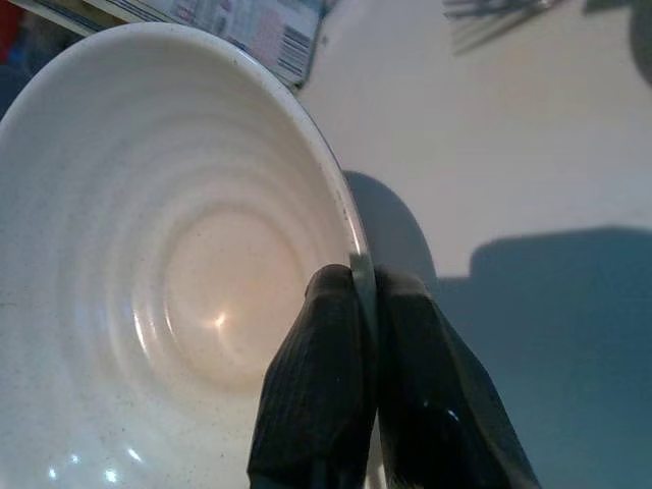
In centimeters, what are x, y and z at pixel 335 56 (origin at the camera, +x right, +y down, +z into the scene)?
(0.4, -13.0, 28.9)

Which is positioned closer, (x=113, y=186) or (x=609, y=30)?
(x=609, y=30)

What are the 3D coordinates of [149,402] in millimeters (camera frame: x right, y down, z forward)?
(-74, 65, 168)

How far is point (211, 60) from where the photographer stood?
4.14 inches

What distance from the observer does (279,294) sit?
0.15m

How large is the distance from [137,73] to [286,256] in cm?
7.4

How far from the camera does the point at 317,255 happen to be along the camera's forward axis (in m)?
0.13

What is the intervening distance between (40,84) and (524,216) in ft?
0.54

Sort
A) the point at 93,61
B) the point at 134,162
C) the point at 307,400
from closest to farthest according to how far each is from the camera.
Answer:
the point at 307,400 → the point at 93,61 → the point at 134,162

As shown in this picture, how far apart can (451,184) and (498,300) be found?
5.2cm

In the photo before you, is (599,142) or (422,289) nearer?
(422,289)

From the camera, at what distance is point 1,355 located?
16.5 centimetres

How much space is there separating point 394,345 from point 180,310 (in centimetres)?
12.4

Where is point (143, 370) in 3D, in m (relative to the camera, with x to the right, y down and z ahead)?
(-0.077, 0.053, 0.171)

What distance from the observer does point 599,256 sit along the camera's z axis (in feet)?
0.39

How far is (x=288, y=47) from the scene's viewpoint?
29.4 cm

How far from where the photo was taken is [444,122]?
0.18 m

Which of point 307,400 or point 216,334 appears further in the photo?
point 216,334

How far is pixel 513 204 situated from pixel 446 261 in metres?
0.03

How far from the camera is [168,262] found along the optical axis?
171mm

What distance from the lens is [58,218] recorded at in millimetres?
167

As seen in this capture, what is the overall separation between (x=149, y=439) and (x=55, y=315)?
65 mm

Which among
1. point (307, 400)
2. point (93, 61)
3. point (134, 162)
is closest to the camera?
point (307, 400)
